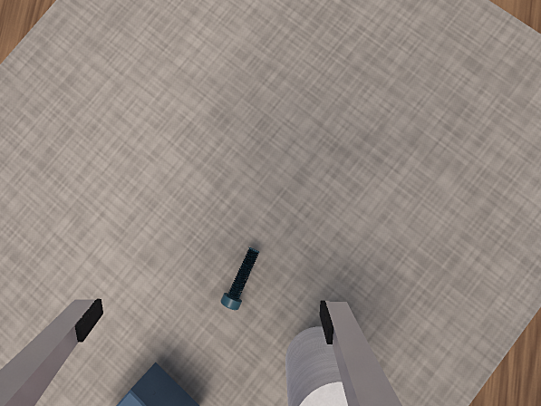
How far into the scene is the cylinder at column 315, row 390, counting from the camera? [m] roughly 0.136 meters
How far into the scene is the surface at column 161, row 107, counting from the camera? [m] roughly 0.227 meters
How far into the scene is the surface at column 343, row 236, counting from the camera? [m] roughly 0.218 meters
